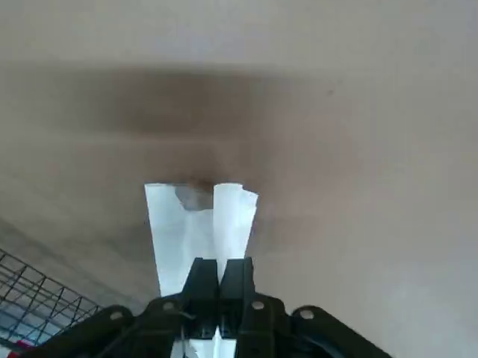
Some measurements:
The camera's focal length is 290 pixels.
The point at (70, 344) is 10 cm above the table.
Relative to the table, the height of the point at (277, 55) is 0 cm.
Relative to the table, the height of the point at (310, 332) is 10 cm.
